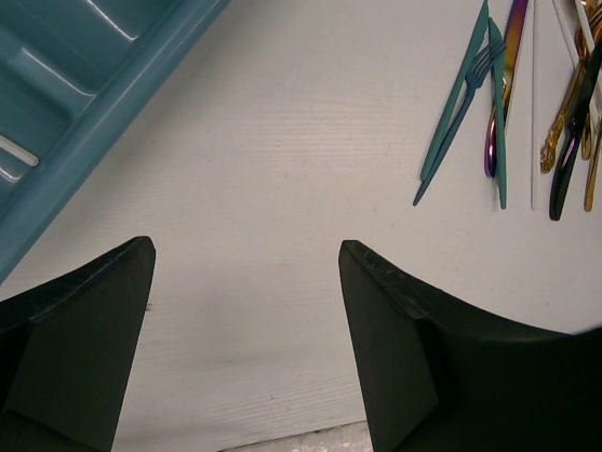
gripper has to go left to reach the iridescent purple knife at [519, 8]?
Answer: nope
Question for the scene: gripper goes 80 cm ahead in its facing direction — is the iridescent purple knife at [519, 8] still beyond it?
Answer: nope
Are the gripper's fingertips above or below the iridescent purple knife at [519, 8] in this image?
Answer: below
